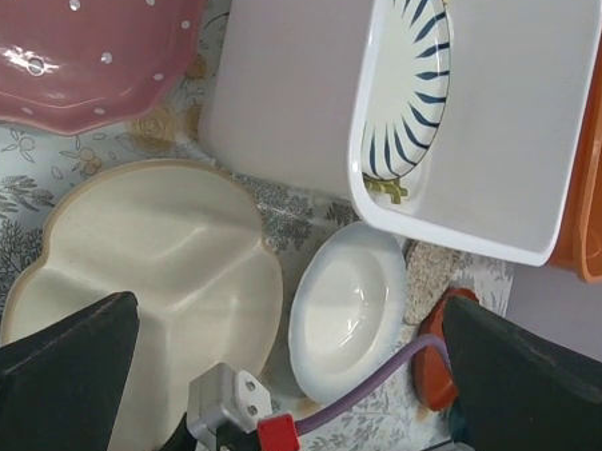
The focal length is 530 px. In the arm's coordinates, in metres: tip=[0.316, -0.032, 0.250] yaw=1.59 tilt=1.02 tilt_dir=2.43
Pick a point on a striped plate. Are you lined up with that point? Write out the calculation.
Striped plate: pixel (413, 68)
Where the gripper would land if it went straight down: (2, 221)
Gap right in the image ≈ 0.357 m
Gap up in the image ≈ 0.115 m
Image right, in the arm's axes = (cos(yaw), sin(yaw)) = (cos(1.59), sin(1.59)) = (-0.019, 1.000)
Image up, in the arm's axes = (-sin(yaw), cos(yaw)) = (-1.000, -0.019)
Move = gap right · image right + gap up · image up = 0.357 · (-0.019, 1.000) + 0.115 · (-1.000, -0.019) = (-0.122, 0.355) m
Goal = tip + move = (0.316, -0.032) + (-0.122, 0.355) = (0.194, 0.323) m
Distance to move = √((-0.122)² + 0.355²) = 0.375 m
Lined up (within 0.02 m)? 0.375 ≥ 0.02, so no
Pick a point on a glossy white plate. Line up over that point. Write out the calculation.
Glossy white plate: pixel (353, 290)
Where the gripper would land if it went straight down: (2, 221)
Gap right in the image ≈ 0.330 m
Gap up in the image ≈ -0.108 m
Image right, in the arm's axes = (cos(yaw), sin(yaw)) = (cos(1.59), sin(1.59)) = (-0.019, 1.000)
Image up, in the arm's axes = (-sin(yaw), cos(yaw)) = (-1.000, -0.019)
Move = gap right · image right + gap up · image up = 0.330 · (-0.019, 1.000) + (-0.108) · (-1.000, -0.019) = (0.102, 0.332) m
Goal = tip + move = (0.316, -0.032) + (0.102, 0.332) = (0.418, 0.300) m
Distance to move = √(0.102² + 0.332²) = 0.347 m
Lined up to begin with (within 0.02 m)? 0.347 ≥ 0.02, so no
